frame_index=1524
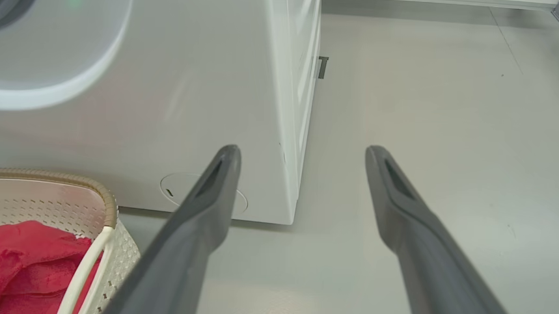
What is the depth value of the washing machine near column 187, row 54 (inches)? 9.6 in
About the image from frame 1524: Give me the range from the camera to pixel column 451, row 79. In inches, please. 26.1 in
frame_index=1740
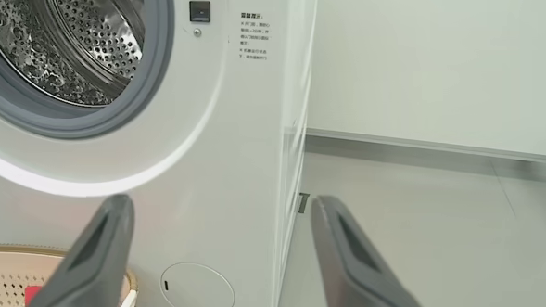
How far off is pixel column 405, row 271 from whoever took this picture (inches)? 33.1 in
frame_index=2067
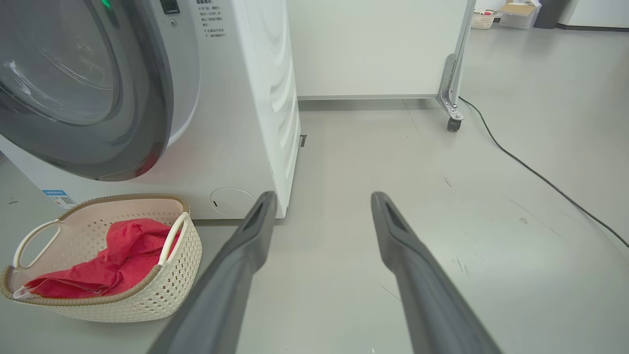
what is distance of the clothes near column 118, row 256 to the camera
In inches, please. 15.9 in
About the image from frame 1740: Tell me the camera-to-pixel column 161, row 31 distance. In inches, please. 19.5 in
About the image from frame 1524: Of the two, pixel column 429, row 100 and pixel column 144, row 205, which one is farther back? pixel column 429, row 100
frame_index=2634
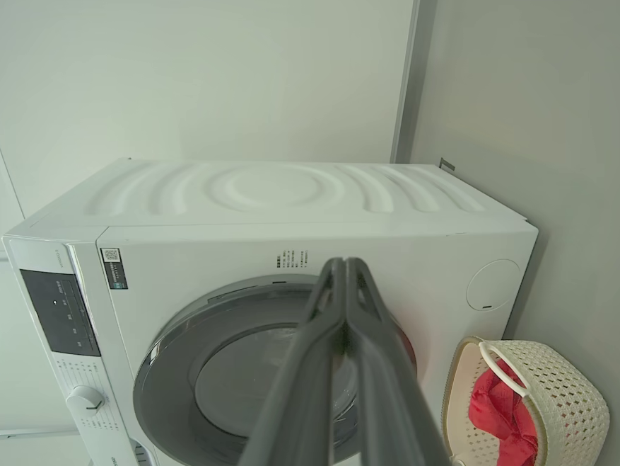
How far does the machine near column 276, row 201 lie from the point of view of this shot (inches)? 25.0 in
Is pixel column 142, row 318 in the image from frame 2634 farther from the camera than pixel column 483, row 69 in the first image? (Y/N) N
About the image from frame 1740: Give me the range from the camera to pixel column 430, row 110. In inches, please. 44.2 in
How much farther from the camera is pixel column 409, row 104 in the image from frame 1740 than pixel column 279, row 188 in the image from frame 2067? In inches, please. 22.8 in
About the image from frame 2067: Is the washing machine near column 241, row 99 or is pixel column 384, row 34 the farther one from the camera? pixel column 384, row 34
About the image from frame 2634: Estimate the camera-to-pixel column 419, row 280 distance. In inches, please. 21.3 in
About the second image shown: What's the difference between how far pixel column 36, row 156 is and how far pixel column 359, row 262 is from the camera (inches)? 19.4 in
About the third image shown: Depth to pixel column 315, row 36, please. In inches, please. 34.1 in
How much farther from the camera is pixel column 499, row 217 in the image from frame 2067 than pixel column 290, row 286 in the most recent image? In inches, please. 3.0 in
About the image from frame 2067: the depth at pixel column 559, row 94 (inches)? 41.9 in
